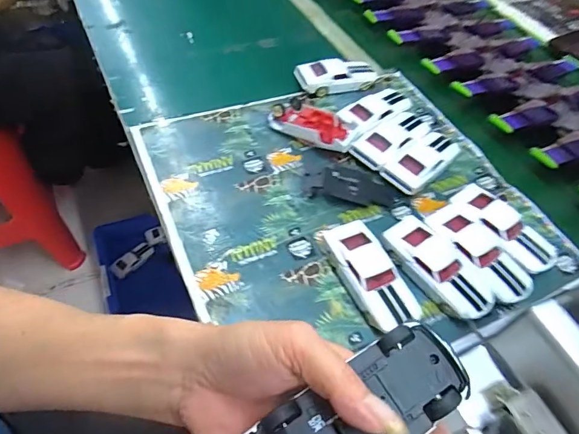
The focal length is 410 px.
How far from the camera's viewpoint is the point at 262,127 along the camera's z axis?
1.952 ft

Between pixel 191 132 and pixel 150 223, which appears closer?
pixel 191 132

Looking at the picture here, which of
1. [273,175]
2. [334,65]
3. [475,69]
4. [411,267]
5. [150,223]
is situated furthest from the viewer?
[150,223]

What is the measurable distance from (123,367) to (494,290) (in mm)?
376

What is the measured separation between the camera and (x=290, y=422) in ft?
0.69

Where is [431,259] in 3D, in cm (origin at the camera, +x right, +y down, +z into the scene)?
(15.4, 4.6, 44.8)

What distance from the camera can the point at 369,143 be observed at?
0.55 meters

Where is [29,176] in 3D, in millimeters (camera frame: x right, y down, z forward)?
(-642, -100, 1021)

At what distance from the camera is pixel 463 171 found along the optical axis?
579mm

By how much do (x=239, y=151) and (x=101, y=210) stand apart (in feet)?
3.80

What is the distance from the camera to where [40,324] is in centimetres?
28.1

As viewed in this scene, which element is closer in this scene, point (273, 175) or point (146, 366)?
point (146, 366)

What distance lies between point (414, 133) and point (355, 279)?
0.26m

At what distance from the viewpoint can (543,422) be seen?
0.941 feet

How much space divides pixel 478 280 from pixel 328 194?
198 millimetres

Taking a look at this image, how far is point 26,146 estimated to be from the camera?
0.99 m

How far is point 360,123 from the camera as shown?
0.57 meters

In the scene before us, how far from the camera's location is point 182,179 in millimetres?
523

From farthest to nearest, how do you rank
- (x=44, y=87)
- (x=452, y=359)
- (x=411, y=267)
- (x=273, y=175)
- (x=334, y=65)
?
(x=44, y=87) > (x=334, y=65) > (x=273, y=175) > (x=411, y=267) > (x=452, y=359)

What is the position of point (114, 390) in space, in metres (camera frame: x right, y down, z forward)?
(-0.106, 0.106, 0.250)

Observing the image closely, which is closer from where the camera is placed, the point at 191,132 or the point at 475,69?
the point at 191,132

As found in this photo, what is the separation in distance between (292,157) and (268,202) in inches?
3.55

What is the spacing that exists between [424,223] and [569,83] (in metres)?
0.47
